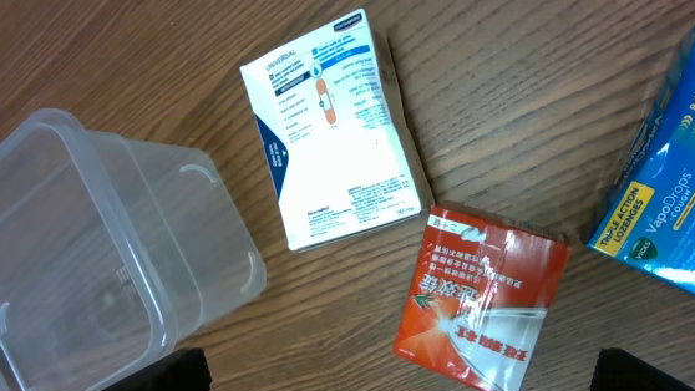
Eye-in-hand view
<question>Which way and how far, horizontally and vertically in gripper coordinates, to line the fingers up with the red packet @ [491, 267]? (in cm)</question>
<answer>Right by 4.8 centimeters, then down by 3.3 centimeters.</answer>
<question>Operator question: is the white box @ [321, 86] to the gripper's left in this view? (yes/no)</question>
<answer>Yes.</answer>
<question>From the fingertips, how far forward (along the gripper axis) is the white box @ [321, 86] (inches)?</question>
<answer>5.9 inches.</answer>
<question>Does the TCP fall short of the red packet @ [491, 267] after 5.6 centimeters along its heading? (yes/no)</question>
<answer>Yes.</answer>
